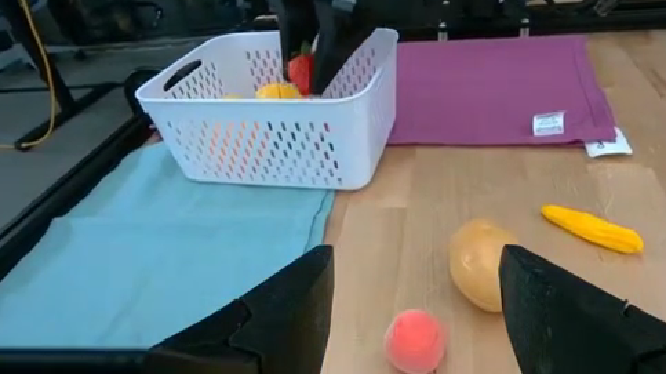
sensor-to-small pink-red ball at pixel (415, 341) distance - 21.3cm
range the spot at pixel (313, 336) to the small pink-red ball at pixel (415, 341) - 14.2cm
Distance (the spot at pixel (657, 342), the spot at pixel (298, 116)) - 27.3cm
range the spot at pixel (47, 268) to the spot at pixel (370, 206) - 23.5cm
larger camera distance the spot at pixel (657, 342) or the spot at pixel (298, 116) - the spot at pixel (298, 116)
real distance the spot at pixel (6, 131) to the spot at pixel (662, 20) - 296.8cm
